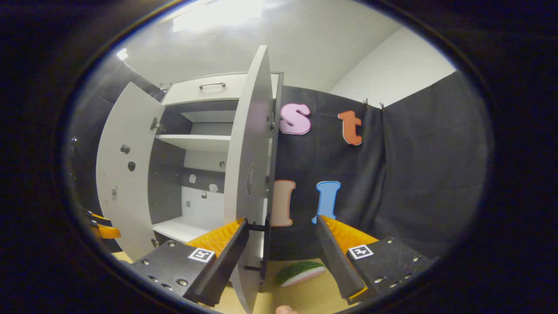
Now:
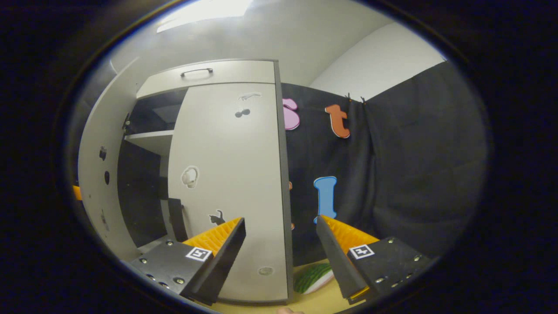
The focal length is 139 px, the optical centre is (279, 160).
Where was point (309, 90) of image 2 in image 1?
[324, 96]
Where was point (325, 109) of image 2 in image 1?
[338, 115]
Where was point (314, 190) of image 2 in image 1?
[315, 192]
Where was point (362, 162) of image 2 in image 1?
[370, 170]
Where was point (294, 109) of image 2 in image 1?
[306, 114]
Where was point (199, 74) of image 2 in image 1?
[215, 88]
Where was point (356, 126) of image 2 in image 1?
[370, 133]
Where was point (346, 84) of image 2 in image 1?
[366, 90]
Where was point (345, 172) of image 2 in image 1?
[351, 178]
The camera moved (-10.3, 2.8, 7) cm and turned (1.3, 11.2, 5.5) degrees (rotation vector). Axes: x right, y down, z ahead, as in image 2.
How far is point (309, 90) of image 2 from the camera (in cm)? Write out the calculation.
Match in image 1: (324, 96)
Lens distortion: too large to triangulate
Estimated depth ≈ 82.4 cm
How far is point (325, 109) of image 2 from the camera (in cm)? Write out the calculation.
Match in image 1: (338, 115)
Lens distortion: too large to triangulate
Estimated depth ≈ 81.8 cm
